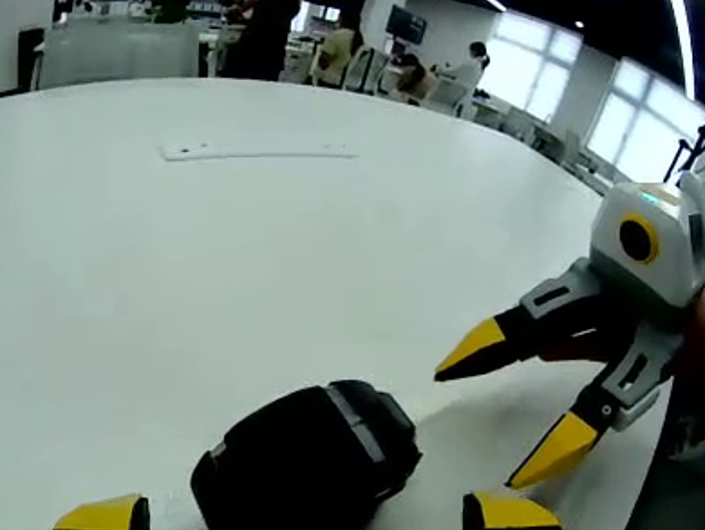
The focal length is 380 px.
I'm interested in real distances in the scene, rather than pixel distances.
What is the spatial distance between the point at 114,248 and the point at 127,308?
0.239 feet

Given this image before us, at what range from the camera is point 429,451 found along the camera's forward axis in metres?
0.202

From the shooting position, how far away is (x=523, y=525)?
6.6cm

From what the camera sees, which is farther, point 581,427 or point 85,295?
point 85,295

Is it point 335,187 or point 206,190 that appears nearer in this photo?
point 206,190

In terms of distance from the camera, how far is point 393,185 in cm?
51.2

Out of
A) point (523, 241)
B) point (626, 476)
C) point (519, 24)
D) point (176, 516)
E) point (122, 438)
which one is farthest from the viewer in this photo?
point (519, 24)

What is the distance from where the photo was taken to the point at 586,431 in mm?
151

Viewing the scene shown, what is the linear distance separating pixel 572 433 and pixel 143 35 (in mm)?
1233

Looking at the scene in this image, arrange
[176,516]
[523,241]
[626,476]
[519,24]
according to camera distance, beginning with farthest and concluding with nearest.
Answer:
[519,24] > [523,241] > [626,476] > [176,516]

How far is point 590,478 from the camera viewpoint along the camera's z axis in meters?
0.208

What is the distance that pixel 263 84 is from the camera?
2.965 feet

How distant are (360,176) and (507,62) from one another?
6730mm

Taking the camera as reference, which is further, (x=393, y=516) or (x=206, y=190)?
(x=206, y=190)

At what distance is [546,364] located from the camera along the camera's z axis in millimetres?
299

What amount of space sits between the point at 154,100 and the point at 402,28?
5123 mm

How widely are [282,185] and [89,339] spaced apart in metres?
0.280

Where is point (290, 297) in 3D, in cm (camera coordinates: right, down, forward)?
(-4.6, 2.4, 27.6)

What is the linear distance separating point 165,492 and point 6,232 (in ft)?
0.946

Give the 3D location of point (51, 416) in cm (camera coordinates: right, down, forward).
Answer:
(-16.2, 7.7, 14.6)

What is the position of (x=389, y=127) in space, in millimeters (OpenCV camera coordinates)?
(83, -301, 796)

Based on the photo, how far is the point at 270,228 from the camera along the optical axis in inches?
13.55

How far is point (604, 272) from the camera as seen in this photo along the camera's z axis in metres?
0.211
